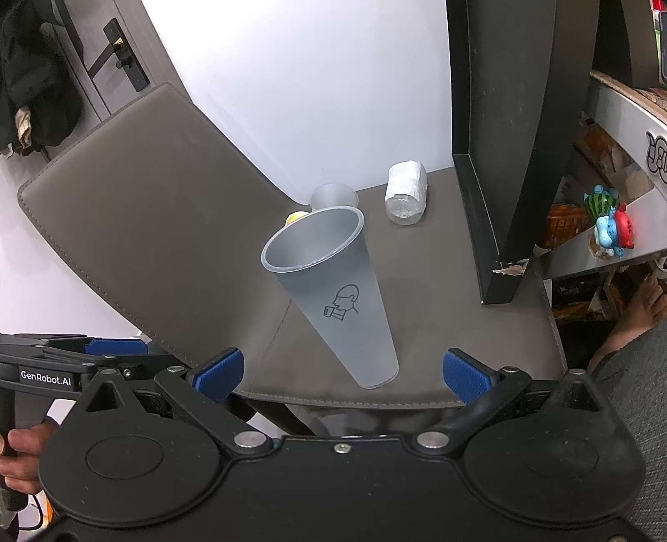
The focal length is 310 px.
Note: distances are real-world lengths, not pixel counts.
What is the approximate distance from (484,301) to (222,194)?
40.2 centimetres

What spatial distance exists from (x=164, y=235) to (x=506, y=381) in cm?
39.8

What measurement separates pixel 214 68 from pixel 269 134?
170 millimetres

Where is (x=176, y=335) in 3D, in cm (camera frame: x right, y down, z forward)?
(-19.7, 6.5, 32.6)

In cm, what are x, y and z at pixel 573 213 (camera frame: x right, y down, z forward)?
(27.0, -7.9, 28.4)

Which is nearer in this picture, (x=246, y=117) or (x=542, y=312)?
(x=542, y=312)

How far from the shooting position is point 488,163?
13.29 inches

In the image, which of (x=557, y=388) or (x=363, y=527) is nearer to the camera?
(x=363, y=527)

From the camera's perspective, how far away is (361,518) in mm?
37

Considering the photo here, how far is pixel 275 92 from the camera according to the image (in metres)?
0.444

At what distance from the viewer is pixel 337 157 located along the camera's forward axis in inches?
20.70

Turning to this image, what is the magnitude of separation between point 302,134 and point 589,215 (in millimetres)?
458

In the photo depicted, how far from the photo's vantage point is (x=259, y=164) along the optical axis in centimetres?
56.6

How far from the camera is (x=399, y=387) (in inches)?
12.33

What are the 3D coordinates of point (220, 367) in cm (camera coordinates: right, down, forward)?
(-4.5, 3.2, 10.5)

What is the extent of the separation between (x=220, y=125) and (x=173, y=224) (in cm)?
26.6

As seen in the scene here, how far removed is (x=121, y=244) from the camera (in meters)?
0.295

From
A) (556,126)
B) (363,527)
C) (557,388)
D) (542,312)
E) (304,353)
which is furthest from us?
(304,353)

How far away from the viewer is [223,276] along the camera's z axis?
0.410 metres

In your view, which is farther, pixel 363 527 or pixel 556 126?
pixel 556 126

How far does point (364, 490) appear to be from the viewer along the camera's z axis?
4.4 cm

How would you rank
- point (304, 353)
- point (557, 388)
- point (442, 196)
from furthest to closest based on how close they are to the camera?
point (442, 196) → point (304, 353) → point (557, 388)

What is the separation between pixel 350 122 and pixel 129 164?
1.140ft
